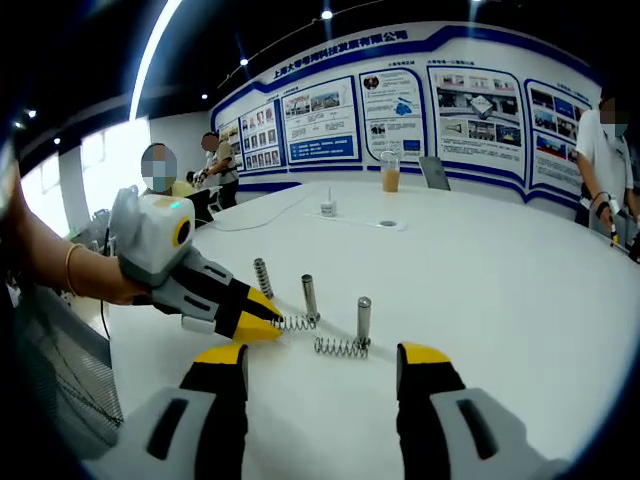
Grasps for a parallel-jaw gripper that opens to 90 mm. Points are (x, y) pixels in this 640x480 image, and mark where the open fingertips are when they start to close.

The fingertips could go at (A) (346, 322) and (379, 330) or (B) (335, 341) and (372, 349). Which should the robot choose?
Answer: A

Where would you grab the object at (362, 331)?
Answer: [[345, 320], [382, 329]]

